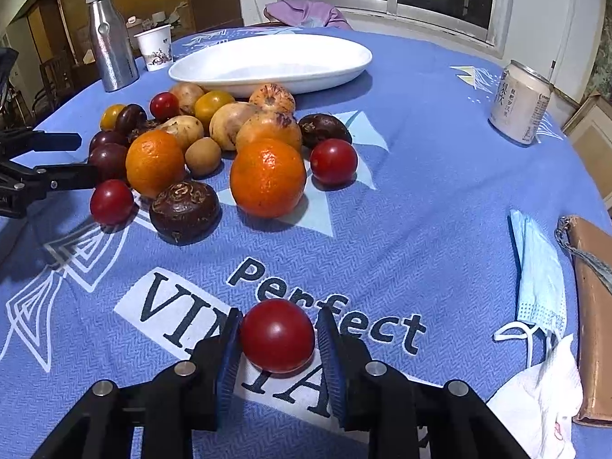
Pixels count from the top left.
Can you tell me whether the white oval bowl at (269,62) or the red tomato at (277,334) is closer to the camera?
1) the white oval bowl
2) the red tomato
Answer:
2
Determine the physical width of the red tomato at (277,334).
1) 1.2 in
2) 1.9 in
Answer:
1
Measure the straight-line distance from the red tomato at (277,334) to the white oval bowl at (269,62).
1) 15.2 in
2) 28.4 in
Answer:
1
